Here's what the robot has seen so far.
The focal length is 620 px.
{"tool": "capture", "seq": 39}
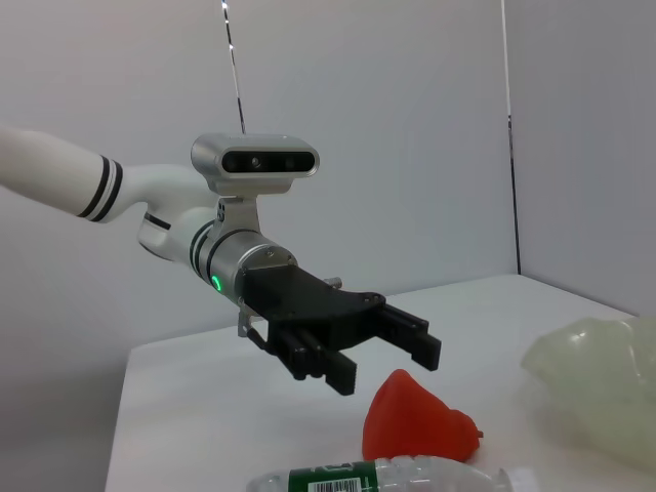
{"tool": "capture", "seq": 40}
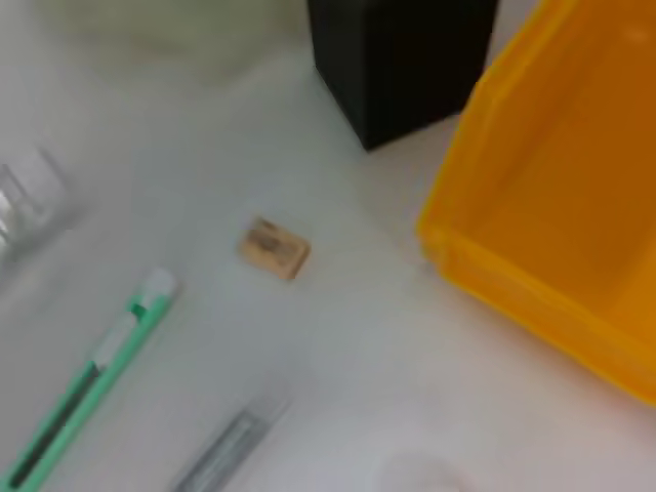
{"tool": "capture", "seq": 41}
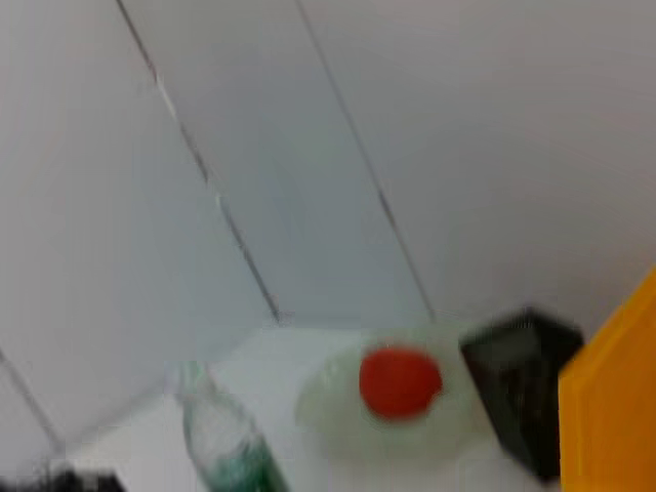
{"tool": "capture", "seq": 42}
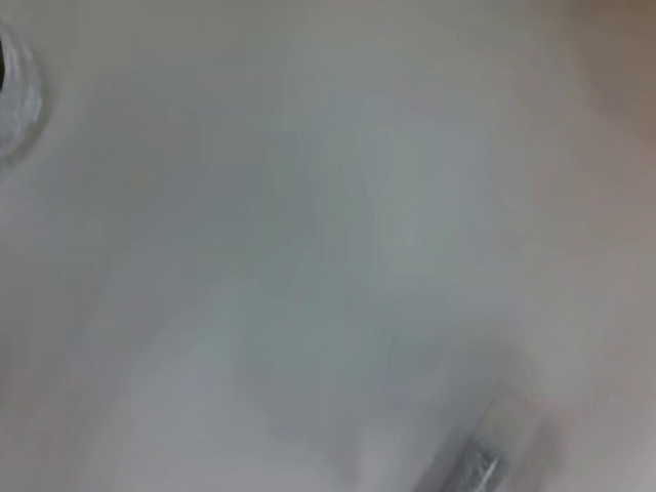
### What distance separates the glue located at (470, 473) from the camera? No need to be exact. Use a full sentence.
The glue located at (470, 473) is at a depth of 21 cm.

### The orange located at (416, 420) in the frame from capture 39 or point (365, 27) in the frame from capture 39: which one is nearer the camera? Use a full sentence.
For the orange located at (416, 420) in the frame from capture 39 versus point (365, 27) in the frame from capture 39, closer to the camera is the orange located at (416, 420) in the frame from capture 39.

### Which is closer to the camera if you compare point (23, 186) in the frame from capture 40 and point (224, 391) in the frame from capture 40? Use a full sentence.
From the camera's viewpoint, the closer of point (23, 186) in the frame from capture 40 and point (224, 391) in the frame from capture 40 is point (224, 391) in the frame from capture 40.

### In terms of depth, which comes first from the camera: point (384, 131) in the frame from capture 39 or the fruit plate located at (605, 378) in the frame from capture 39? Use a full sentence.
Looking at point (384, 131) in the frame from capture 39 and the fruit plate located at (605, 378) in the frame from capture 39, what sits nearer the lens is the fruit plate located at (605, 378) in the frame from capture 39.

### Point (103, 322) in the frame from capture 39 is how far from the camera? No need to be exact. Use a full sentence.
The estimated depth of point (103, 322) in the frame from capture 39 from the camera is 85 cm.

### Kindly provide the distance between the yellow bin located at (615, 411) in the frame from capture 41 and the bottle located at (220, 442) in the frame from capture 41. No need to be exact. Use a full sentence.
The estimated distance from the bottle located at (220, 442) in the frame from capture 41 to the yellow bin located at (615, 411) in the frame from capture 41 is 29 cm.

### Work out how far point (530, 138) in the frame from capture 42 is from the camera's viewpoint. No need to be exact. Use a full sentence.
The distance from the camera to point (530, 138) in the frame from capture 42 is 21 cm.

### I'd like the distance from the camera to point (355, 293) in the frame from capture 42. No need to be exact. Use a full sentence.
Looking through the camera, point (355, 293) in the frame from capture 42 is about 22 cm away.

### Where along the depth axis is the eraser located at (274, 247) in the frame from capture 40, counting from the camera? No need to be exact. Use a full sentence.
The distance from the camera to the eraser located at (274, 247) in the frame from capture 40 comes out to 32 cm.

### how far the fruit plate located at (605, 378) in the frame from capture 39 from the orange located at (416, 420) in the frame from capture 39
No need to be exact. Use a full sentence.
The segment joining the fruit plate located at (605, 378) in the frame from capture 39 and the orange located at (416, 420) in the frame from capture 39 has a length of 19 cm.

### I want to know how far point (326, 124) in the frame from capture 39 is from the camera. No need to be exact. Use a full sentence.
The z-distance from the camera to point (326, 124) in the frame from capture 39 is 88 cm.

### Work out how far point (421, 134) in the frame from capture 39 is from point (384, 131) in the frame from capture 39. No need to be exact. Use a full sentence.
The 3D distance between point (421, 134) in the frame from capture 39 and point (384, 131) in the frame from capture 39 comes to 6 cm.

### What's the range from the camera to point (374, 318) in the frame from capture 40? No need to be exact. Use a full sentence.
Measured from the camera, point (374, 318) in the frame from capture 40 is 31 cm away.

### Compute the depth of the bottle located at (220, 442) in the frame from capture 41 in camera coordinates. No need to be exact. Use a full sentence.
From the lens, the bottle located at (220, 442) in the frame from capture 41 is about 49 cm away.

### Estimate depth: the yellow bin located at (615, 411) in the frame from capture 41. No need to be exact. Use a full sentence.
The distance between the lens and the yellow bin located at (615, 411) in the frame from capture 41 is 40 cm.

